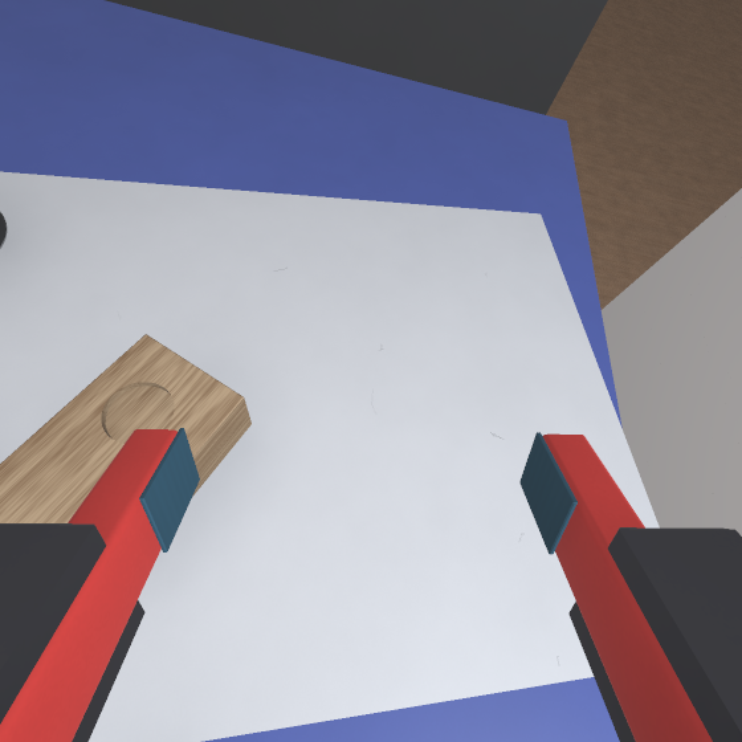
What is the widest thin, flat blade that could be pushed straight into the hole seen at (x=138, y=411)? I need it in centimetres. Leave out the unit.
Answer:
3
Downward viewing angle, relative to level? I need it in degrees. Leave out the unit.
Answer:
61
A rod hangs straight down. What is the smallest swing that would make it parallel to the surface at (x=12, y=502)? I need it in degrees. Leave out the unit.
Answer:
90
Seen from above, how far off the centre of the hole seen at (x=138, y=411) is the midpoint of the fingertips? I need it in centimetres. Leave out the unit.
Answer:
9
